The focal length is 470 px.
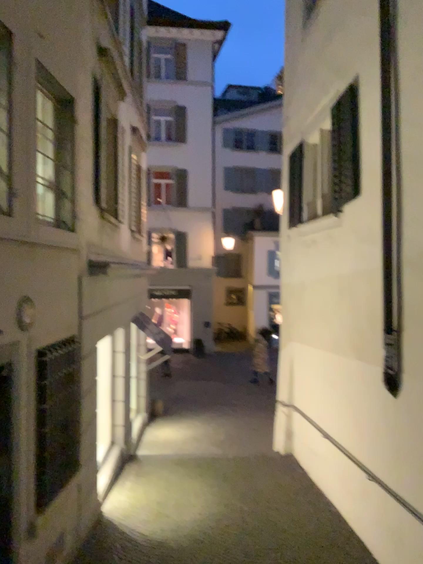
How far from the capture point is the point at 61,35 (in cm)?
435

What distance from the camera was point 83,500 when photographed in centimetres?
480

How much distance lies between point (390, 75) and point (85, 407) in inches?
173

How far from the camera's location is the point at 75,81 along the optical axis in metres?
4.73

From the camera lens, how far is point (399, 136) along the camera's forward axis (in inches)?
170

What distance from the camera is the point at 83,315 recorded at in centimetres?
489

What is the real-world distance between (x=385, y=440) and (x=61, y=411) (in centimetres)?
316

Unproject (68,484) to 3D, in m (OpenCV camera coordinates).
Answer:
(-1.33, 1.95, 4.38)

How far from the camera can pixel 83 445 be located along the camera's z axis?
475 cm

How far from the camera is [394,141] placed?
4395mm

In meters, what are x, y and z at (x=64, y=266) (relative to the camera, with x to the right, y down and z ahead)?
(-1.36, -0.09, 4.36)

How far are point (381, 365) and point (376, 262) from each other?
1.05m

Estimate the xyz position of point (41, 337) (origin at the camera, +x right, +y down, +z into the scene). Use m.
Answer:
(-1.40, 0.51, 3.90)

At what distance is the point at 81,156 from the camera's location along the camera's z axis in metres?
4.91

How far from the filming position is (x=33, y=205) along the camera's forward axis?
368cm
